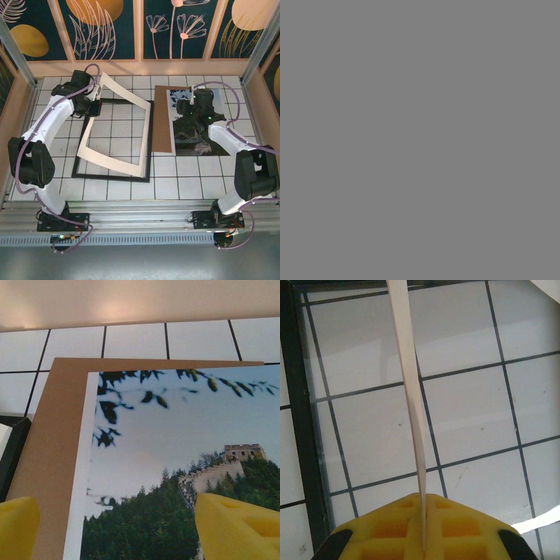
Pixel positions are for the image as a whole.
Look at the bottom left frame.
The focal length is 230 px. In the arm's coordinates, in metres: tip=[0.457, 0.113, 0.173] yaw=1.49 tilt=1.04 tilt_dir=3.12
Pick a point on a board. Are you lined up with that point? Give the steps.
Board: at (59, 437)
Where the gripper would land if it went straight down: (132, 545)
Error right in the image ≈ -0.085 m
Error up in the image ≈ 0.124 m
Image right, in the arm's axes = (cos(yaw), sin(yaw)) = (cos(1.49), sin(1.49)) = (0.081, 0.997)
Image up, in the arm's axes = (-sin(yaw), cos(yaw)) = (-0.997, 0.081)
Move = error right × image right + error up × image up = -0.085 × (0.081, 0.997) + 0.124 × (-0.997, 0.081) = (-0.131, -0.075) m
Target = tip + move = (0.457, 0.113) + (-0.131, -0.075) = (0.326, 0.038) m
Length of the move = √((-0.131)² + (-0.075)²) = 0.151 m
Lined up (within 0.02 m)? 0.151 ≥ 0.02, so no
